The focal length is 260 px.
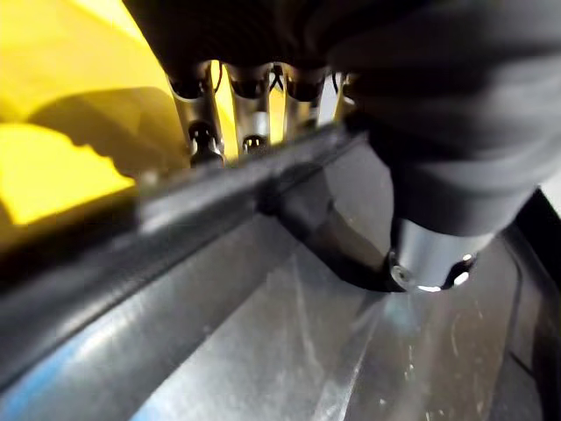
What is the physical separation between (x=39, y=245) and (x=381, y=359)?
143 mm

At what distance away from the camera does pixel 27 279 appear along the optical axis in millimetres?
67

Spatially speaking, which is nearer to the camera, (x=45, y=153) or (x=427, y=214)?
(x=427, y=214)

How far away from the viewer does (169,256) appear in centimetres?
8.5

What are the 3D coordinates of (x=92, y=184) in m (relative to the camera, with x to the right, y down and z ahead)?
(-0.115, -0.020, 0.156)

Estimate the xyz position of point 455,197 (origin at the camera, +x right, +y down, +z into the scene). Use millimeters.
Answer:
(39, -5, 63)

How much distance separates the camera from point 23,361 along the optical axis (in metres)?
0.061

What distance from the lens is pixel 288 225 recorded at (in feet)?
0.373

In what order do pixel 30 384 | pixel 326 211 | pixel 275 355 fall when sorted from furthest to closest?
pixel 326 211
pixel 275 355
pixel 30 384

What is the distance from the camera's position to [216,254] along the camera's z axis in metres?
0.094

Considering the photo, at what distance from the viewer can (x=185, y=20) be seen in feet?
0.207

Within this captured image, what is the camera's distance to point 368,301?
0.404ft

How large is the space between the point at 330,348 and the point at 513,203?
0.075 meters

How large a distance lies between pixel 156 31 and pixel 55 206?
0.125 metres

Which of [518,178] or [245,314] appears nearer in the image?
[518,178]

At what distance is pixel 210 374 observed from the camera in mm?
79

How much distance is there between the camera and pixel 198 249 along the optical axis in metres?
0.092

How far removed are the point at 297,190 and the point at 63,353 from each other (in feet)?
0.310

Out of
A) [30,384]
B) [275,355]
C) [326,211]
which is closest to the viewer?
[30,384]

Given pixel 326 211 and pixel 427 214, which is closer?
pixel 427 214

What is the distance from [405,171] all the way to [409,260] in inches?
1.43

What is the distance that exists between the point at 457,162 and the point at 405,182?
0.012 m

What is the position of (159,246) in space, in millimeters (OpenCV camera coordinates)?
(-41, 9, 85)
